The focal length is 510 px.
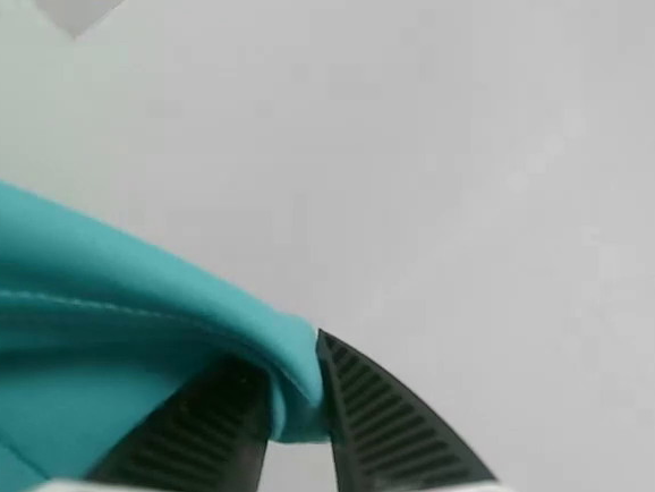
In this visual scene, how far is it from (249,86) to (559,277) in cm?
33.4

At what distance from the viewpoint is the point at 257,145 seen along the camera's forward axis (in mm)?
494

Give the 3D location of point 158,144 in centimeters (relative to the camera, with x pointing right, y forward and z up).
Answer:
(-16.7, 50.9, 10.0)

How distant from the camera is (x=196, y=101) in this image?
49.7 centimetres

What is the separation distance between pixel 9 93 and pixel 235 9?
0.213 metres

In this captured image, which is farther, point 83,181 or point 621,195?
point 83,181

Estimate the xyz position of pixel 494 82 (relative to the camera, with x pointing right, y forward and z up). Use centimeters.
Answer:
(14.7, 44.8, 14.4)

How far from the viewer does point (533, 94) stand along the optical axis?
0.443m

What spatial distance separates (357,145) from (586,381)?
295mm

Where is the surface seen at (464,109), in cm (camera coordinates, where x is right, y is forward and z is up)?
(12.2, 45.4, 12.2)

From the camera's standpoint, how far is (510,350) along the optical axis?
0.463m

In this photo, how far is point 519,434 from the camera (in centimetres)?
46.0

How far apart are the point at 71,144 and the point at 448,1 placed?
37.2cm

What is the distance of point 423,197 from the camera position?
47.0 centimetres

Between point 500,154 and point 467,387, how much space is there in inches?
8.42

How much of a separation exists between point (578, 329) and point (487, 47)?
26.1 cm

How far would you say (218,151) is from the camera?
19.68 inches

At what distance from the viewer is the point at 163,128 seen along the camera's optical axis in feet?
1.663

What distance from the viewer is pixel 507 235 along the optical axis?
45.7cm
